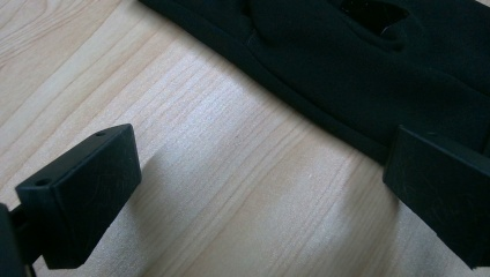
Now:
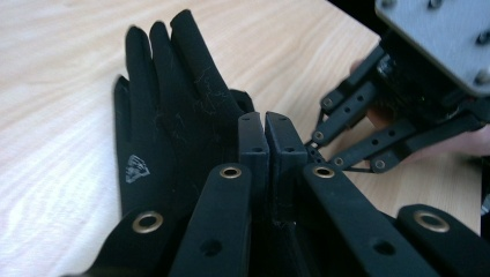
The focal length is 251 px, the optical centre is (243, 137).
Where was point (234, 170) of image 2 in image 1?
moved
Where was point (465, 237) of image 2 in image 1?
on the gripper
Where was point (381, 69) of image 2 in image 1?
out of view
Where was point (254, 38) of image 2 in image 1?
out of view
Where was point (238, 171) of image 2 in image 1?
moved
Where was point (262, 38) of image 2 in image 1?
out of view
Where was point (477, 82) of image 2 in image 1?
out of view
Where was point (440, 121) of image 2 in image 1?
out of view
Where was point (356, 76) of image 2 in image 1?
moved
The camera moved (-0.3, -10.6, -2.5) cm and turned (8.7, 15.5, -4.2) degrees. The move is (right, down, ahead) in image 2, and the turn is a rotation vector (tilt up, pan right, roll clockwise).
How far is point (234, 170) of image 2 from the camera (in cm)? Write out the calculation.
In image 1: it moved, so can't triangulate
Depth ≈ 7.9 cm
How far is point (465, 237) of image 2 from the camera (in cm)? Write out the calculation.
In image 1: it moves with the camera, so can't triangulate
Depth ≈ 5.3 cm
